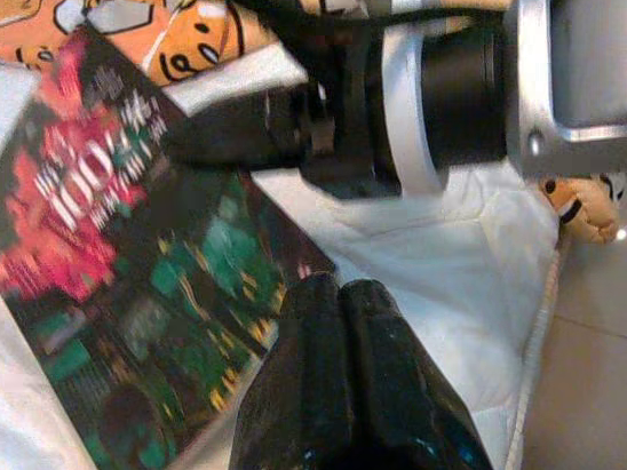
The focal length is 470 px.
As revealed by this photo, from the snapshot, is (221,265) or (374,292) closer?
(374,292)

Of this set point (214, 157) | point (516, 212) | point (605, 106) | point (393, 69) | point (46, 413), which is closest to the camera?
point (605, 106)

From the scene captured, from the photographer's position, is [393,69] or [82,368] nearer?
[393,69]

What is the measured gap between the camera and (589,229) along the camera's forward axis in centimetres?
32.8

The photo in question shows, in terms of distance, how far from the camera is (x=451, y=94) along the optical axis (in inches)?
5.57

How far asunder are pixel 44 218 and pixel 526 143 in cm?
21.6

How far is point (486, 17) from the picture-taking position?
146 mm

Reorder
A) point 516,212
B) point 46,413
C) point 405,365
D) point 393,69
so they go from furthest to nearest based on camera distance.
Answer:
1. point 516,212
2. point 46,413
3. point 393,69
4. point 405,365

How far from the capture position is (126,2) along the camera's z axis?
0.516m

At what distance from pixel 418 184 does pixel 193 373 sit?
0.382 ft

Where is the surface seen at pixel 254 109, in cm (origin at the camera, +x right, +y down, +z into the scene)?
(-2.1, -4.6, 17.1)

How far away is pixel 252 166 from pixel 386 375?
4.88 inches

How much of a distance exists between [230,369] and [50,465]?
0.392ft

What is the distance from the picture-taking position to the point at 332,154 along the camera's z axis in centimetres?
15.7

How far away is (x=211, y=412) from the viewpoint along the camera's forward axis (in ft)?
0.603

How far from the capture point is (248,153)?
0.172 meters

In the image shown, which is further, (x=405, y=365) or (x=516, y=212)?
(x=516, y=212)

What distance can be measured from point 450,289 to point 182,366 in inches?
6.06

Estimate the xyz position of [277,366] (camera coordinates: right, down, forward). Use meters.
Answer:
(-0.005, 0.020, 0.071)

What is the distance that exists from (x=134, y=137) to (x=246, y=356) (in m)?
0.110

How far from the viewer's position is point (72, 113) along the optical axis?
0.225m

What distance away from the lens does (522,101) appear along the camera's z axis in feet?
0.429

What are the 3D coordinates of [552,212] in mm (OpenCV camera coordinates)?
(162, -15, 318)
